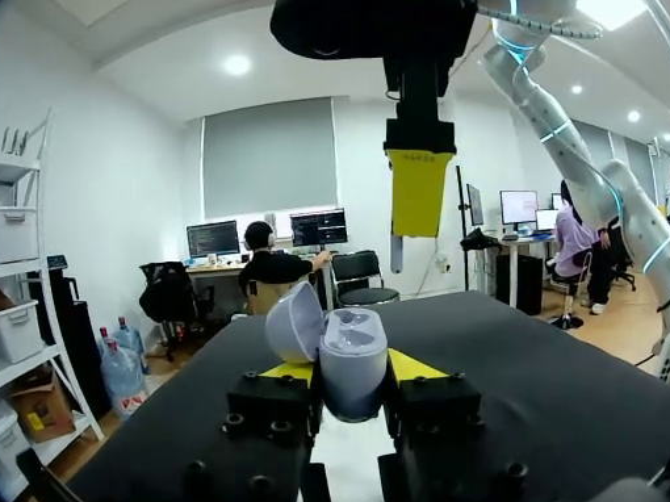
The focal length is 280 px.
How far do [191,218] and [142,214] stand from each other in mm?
766

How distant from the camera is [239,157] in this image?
9.457 ft

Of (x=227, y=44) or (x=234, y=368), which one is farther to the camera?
(x=227, y=44)

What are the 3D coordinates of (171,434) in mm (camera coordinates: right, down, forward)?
(-197, 215, 230)

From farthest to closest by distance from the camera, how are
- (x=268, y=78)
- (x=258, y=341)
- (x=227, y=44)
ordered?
1. (x=268, y=78)
2. (x=227, y=44)
3. (x=258, y=341)

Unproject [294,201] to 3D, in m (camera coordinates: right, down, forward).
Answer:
(-0.431, -0.525, 2.913)

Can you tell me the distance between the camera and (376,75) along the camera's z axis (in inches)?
92.38

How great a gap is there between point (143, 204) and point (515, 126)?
14.279 feet

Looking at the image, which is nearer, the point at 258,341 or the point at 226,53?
the point at 258,341

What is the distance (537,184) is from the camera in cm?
279.4

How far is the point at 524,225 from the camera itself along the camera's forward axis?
2.45 meters

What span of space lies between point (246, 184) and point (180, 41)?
174.9 cm

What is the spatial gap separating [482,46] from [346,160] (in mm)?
1859

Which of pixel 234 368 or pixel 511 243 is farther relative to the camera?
pixel 511 243

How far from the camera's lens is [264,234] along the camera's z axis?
1772 millimetres

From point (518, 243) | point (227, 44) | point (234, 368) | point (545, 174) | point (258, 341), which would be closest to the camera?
point (234, 368)

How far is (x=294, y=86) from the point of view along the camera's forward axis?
2472 millimetres

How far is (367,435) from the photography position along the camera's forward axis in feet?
0.75

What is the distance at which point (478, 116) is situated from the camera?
272.0cm

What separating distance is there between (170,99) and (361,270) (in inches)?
101.23

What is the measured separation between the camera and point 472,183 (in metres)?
2.79

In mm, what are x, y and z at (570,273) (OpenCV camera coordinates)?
(1738, 180, 1495)

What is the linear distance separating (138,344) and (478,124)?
4026 millimetres
